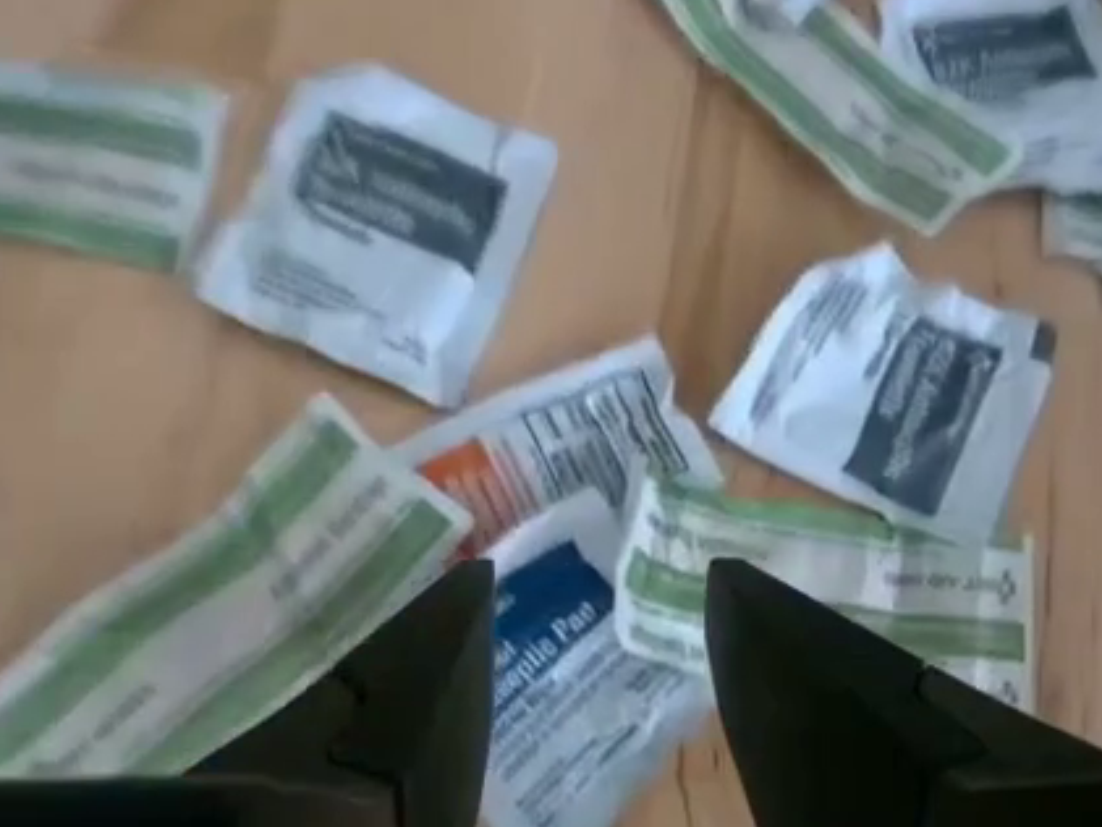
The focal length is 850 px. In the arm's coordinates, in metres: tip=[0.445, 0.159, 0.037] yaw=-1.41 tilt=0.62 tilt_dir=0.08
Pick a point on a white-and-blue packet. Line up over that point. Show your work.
White-and-blue packet: pixel (556, 660)
Spot straight below the gripper: (582, 606)
Gap right in the image ~ -0.004 m
Gap up in the image ~ -0.010 m
Image right, in the arm's axes = (cos(yaw), sin(yaw)) = (cos(-1.41), sin(-1.41)) = (0.160, -0.987)
Image up, in the arm's axes = (-sin(yaw), cos(yaw)) = (0.987, 0.160)
Move = gap right * image right + gap up * image up = -0.004 * (0.160, -0.987) + (-0.010) * (0.987, 0.160) = (-0.011, 0.002) m
Goal = tip + move = (0.445, 0.159) + (-0.011, 0.002) = (0.434, 0.161) m
Length of the move = sqrt((-0.011)**2 + 0.002**2) = 0.011 m
Lined up to begin with (within 0.02 m)? 0.011 < 0.02, so yes
